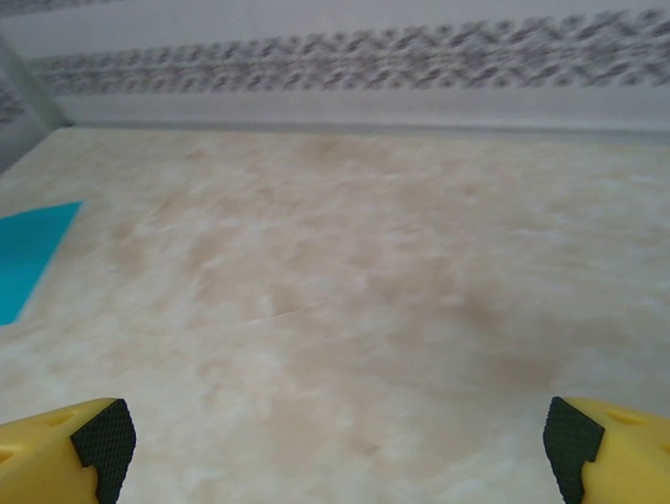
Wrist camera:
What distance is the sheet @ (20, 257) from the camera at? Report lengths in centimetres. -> Approx. 53.1 centimetres
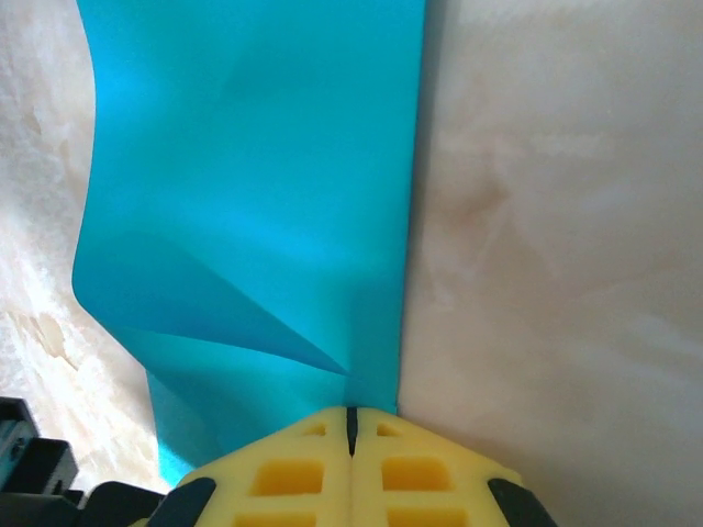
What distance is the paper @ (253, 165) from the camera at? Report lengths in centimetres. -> Approx. 8.5 centimetres
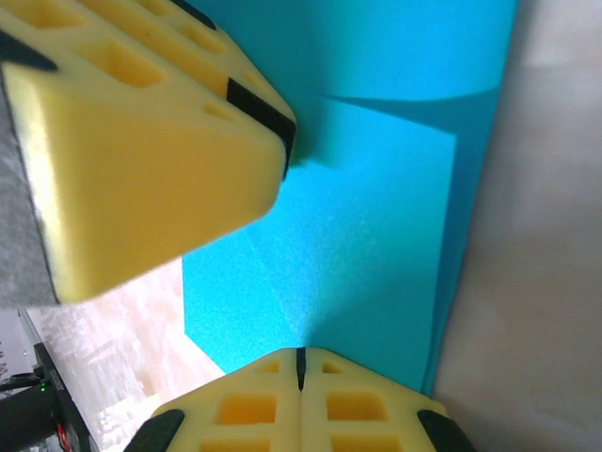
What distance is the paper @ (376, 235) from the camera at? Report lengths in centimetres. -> Approx. 6.9 centimetres
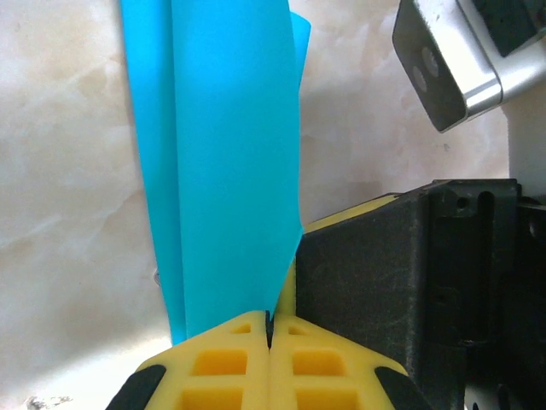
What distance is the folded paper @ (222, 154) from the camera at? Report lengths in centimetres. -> Approx. 10.6 centimetres
